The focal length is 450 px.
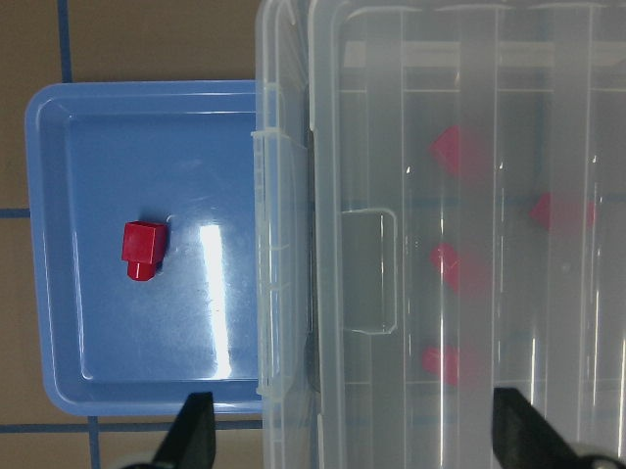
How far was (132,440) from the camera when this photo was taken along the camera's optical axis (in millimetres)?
500

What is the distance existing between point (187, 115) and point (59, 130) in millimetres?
130

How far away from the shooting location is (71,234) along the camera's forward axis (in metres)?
0.47

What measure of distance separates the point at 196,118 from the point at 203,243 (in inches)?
5.04

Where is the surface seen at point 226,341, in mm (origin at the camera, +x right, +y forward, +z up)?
(-92, 486, -114)

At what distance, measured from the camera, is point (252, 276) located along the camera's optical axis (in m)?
0.48

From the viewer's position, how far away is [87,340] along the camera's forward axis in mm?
488

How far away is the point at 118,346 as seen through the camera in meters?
0.49

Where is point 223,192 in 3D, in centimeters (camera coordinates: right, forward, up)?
(-9.2, 47.0, 4.4)

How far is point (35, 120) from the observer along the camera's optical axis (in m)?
0.44

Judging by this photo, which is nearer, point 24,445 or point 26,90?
point 26,90

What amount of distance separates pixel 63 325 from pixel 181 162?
210mm

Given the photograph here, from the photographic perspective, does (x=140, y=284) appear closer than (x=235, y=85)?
No

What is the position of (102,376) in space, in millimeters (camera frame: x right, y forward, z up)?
(-228, 492, -154)

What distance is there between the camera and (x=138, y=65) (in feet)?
1.51

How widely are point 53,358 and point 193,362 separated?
0.14 meters

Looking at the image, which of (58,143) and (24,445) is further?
(24,445)

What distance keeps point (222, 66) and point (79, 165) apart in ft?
0.59

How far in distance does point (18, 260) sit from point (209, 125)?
249 millimetres

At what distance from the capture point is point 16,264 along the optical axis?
480 mm

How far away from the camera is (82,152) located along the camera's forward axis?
467 mm
